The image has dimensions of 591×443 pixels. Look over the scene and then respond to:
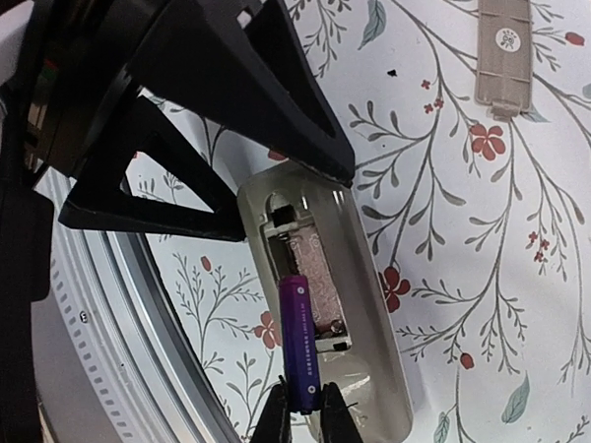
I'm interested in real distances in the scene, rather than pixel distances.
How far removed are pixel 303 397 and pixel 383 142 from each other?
101 mm

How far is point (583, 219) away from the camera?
100 mm

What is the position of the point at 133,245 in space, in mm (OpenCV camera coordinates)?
(-109, 16, 209)

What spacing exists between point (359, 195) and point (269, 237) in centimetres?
4.1

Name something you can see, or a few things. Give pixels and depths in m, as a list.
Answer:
- flowered cloth (536, 285): 0.110 m
- remote control (374, 384): 0.119 m

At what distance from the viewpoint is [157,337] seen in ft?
0.645

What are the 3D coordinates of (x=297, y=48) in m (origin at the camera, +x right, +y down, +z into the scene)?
(0.001, -0.056, 0.099)

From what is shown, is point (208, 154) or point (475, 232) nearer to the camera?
point (475, 232)

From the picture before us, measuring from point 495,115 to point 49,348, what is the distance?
41.6cm

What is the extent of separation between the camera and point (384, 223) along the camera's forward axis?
0.443 feet

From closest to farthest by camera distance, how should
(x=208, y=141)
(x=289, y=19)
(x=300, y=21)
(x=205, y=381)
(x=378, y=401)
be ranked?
(x=289, y=19)
(x=378, y=401)
(x=300, y=21)
(x=208, y=141)
(x=205, y=381)

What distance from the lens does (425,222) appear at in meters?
0.128

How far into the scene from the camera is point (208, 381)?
195 mm

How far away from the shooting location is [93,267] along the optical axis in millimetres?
221

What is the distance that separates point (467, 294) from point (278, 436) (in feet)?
0.313

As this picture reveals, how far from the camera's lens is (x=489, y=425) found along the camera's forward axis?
0.387ft

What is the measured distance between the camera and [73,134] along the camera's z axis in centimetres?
7.5
